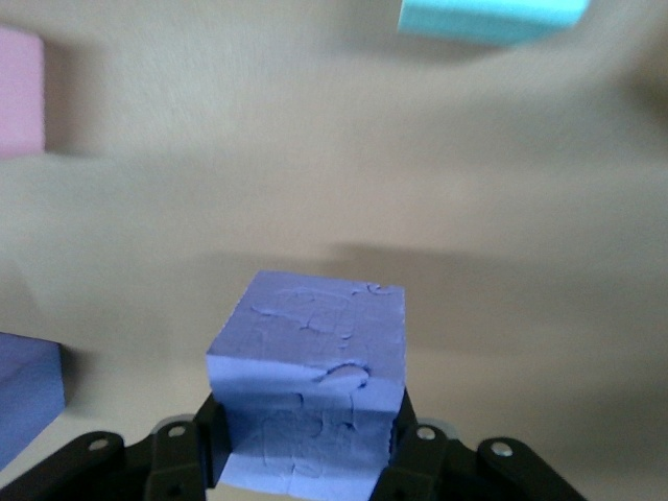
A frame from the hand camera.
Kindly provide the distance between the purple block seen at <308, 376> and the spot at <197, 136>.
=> 151mm or so.
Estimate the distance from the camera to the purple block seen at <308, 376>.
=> About 118mm.
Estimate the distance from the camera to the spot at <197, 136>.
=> It's roughly 213mm from the lens.
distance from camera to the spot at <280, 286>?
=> About 159mm from the camera.
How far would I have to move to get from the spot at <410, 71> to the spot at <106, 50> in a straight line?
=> 152mm or so.
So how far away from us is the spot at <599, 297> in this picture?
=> Looks like 226mm.
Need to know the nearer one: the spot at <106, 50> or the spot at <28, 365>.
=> The spot at <106, 50>, it seems.
